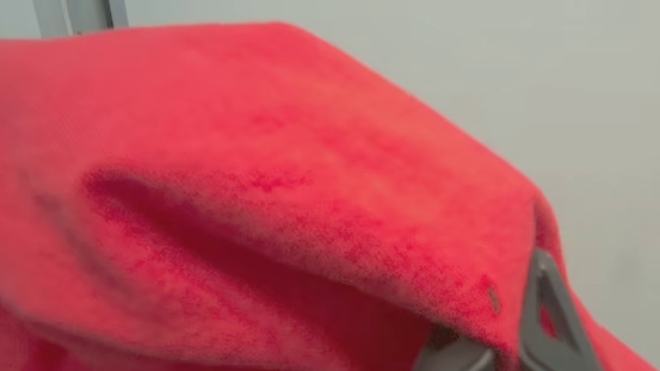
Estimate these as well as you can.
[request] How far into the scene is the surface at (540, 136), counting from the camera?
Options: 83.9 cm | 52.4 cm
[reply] 52.4 cm
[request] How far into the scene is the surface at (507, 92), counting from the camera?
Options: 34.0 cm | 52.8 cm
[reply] 52.8 cm
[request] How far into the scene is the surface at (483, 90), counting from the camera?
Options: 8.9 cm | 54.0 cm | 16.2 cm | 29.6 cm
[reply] 54.0 cm
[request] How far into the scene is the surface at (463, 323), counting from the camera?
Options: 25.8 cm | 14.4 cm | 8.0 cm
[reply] 8.0 cm
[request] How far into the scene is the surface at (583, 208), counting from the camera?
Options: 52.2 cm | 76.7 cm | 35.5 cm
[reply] 52.2 cm
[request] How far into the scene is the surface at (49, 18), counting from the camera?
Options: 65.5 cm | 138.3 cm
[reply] 65.5 cm
